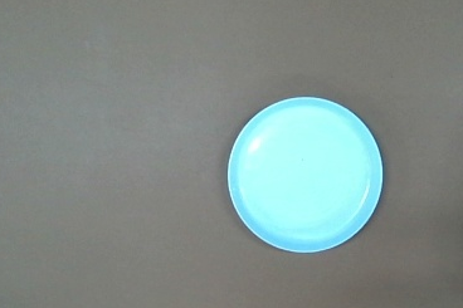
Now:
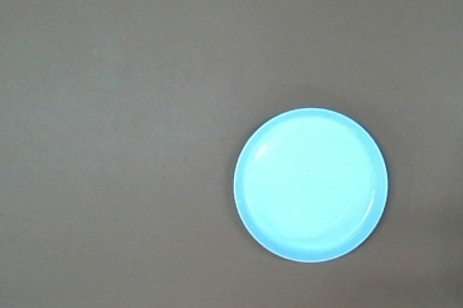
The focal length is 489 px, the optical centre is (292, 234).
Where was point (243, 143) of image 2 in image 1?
[237, 134]
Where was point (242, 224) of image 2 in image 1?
[237, 215]
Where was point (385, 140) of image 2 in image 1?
[380, 128]
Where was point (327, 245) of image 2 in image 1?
[323, 235]
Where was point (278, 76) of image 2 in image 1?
[271, 65]
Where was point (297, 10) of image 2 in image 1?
out of view
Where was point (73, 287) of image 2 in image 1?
[69, 281]
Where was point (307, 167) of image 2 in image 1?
[302, 157]
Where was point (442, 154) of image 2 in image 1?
[437, 141]
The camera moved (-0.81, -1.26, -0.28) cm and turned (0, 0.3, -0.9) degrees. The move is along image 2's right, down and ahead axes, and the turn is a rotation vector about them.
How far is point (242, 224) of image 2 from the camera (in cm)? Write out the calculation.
Same point in image 1: (237, 215)
Lens distortion: small
Without the rotation = (237, 215) rotated by (0, -0.3, 0.9) degrees = (235, 214)
Disparity in y = 214 − 224 = -10 px
Pixels from centre = 214 − 234 = -20 px
Depth = (focal length × move down − pixels from centre × move ahead) / disparity = (489 × (-1.26) − (-20) × (-0.28)) / (-10) = (-616.14 − 5.6) / (-10) = -621.74 / (-10) = 62.2 cm
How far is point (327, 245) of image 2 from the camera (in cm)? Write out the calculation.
Same point in image 1: (323, 235)
Lens distortion: small
Without the rotation = (323, 235) rotated by (0, -0.3, 0.9) degrees = (320, 235)
Disparity in y = 235 − 245 = -10 px
Pixels from centre = 235 − 234 = 1 px
Depth = (focal length × move down − pixels from centre × move ahead) / disparity = (489 × (-1.26) − 1 × (-0.28)) / (-10) = (-616.14 − (-0.28)) / (-10) = -615.86 / (-10) = 61.6 cm
